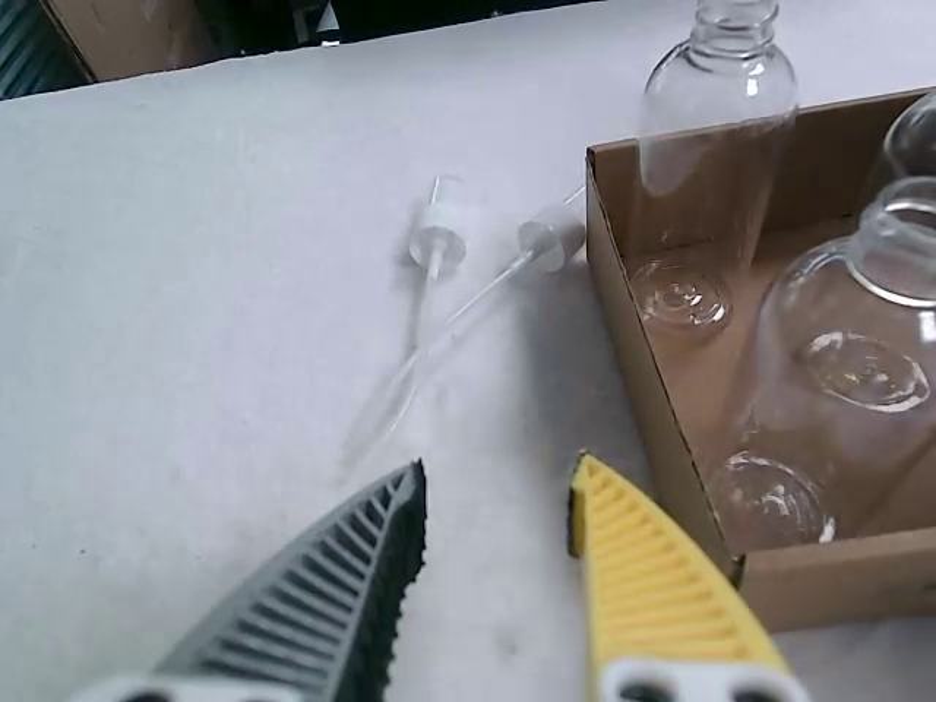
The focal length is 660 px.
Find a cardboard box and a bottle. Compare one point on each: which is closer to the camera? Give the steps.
Cardboard box: at (119, 37), depth ≈ 63.4 cm
Bottle: at (707, 174), depth ≈ 18.4 cm
Comparison: 18.4 < 63.4
Closer to the camera: bottle
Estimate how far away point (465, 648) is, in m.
0.182
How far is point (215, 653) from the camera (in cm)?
8.6
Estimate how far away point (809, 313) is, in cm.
13.2
